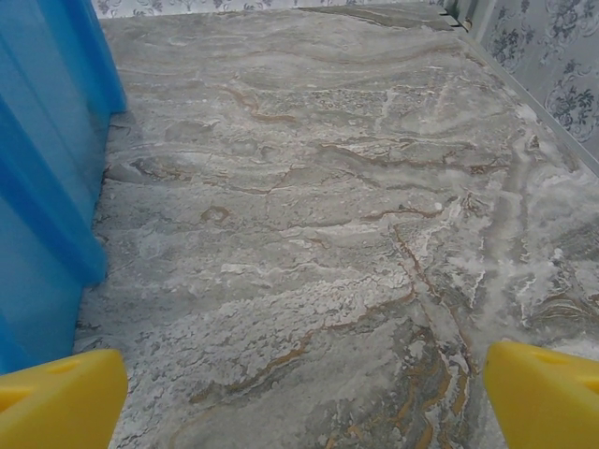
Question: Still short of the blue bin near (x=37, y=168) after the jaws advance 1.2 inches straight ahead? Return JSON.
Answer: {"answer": true}

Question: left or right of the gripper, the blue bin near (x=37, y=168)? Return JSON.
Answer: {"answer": "left"}

